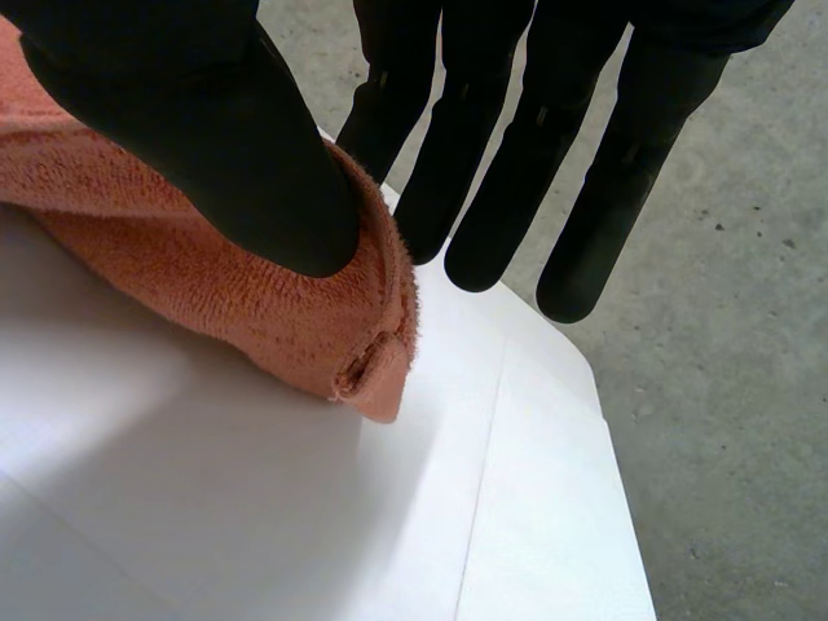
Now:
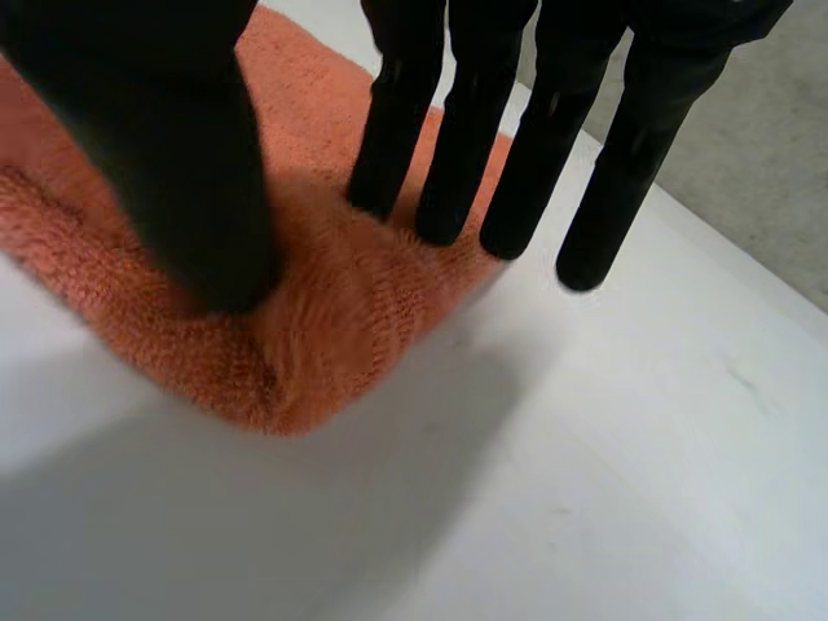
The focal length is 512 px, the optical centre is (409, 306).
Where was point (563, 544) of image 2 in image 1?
out of view
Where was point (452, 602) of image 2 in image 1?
out of view
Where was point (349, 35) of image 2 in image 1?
out of view
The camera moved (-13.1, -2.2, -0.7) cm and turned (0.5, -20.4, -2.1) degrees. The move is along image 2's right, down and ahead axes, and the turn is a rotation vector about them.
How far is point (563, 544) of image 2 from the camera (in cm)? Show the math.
Match in image 1: out of view, so can't triangulate
Estimated depth ≈ 13.5 cm
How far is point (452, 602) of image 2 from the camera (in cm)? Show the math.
Match in image 1: out of view, so can't triangulate
Estimated depth ≈ 11.0 cm
